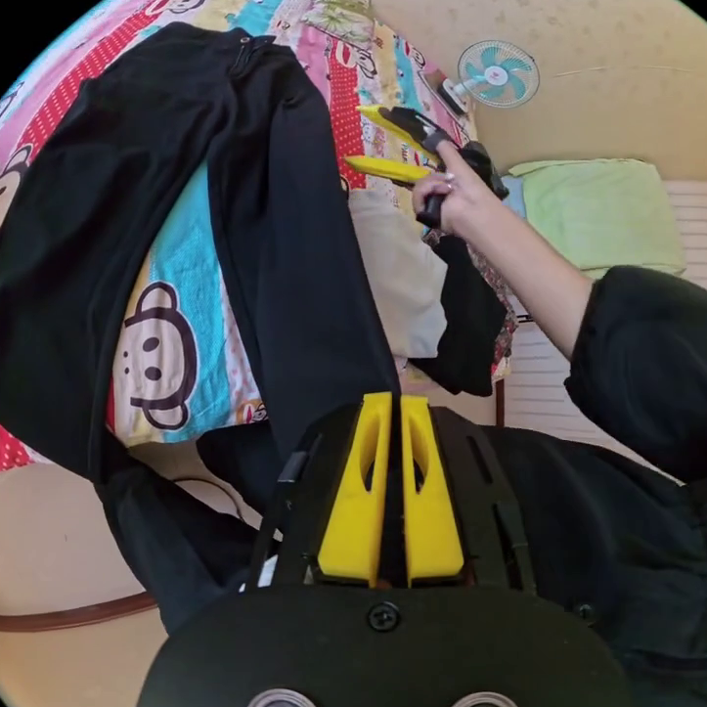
Input: Locate a cartoon-print bedspread and estimate the distance from the camera (centimetres).
Output: (167, 354), 40.9 centimetres
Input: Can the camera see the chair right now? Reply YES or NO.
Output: NO
